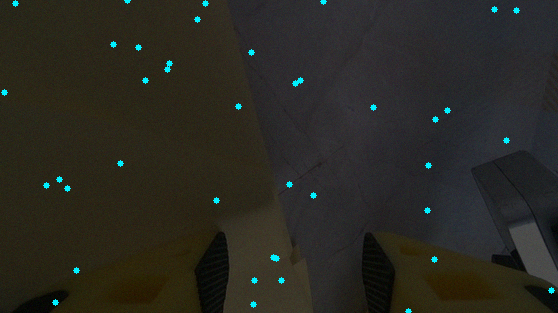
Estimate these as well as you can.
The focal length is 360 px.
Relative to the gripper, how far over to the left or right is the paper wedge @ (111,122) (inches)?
1.4 left
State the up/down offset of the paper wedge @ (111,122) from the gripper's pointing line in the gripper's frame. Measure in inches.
1.6 up
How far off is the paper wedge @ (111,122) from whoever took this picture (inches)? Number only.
2.7
